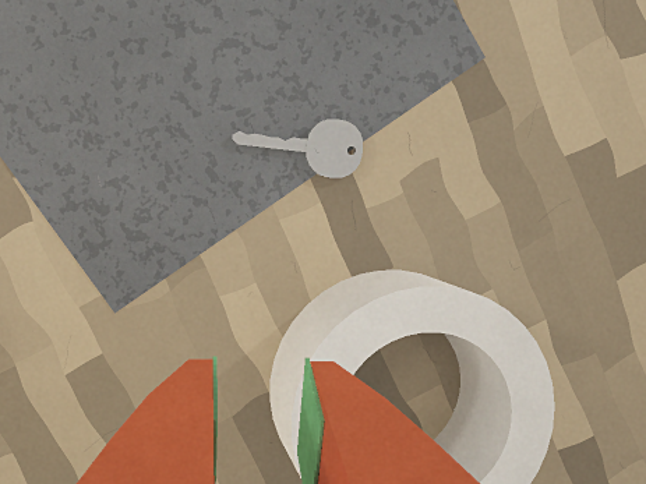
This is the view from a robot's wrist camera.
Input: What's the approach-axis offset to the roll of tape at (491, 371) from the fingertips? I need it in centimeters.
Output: 16.7 cm
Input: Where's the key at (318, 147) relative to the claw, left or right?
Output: right
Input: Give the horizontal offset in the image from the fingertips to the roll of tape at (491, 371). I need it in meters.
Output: 0.114 m to the right
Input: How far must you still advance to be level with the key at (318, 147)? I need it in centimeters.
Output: 21.8 cm
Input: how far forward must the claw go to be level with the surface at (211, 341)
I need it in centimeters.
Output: 19.3 cm
